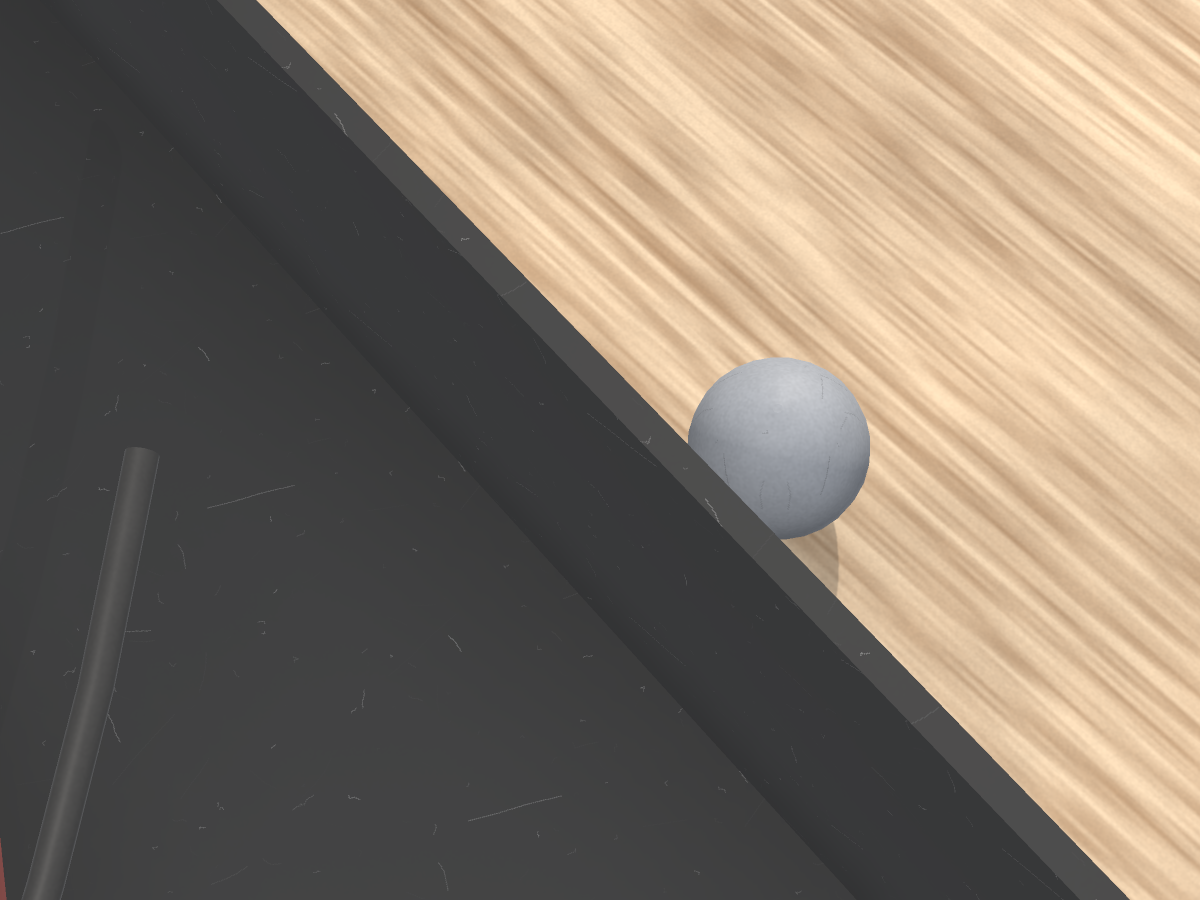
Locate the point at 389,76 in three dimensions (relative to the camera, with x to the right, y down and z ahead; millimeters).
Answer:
(-46, -81, 463)

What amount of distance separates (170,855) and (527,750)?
6.8 cm

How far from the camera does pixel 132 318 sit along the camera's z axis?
439mm

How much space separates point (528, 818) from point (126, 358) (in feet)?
0.422

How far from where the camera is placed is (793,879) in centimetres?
38.0

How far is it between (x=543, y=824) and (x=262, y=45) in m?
0.150

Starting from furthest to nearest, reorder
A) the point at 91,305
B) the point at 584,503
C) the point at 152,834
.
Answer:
1. the point at 91,305
2. the point at 152,834
3. the point at 584,503

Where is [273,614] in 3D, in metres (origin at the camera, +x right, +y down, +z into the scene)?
(-0.063, 0.032, 0.409)

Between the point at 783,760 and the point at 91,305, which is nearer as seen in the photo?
the point at 783,760

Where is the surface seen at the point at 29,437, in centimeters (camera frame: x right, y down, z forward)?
(-11.5, -0.3, 43.0)

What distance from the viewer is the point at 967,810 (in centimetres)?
27.4

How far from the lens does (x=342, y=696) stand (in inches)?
15.79

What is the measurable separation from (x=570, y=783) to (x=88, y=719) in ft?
0.286

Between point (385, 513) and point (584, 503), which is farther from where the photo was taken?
point (385, 513)

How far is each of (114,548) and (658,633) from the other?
9.7cm

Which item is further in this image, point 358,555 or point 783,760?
point 358,555

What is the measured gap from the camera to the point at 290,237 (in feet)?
1.344

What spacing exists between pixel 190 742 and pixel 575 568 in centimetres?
8.0

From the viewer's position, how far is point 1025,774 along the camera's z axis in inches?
15.24

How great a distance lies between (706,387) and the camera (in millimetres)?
425

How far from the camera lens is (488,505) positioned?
16.34 inches

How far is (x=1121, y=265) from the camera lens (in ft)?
1.406

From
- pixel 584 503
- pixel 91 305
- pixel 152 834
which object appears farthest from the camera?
pixel 91 305
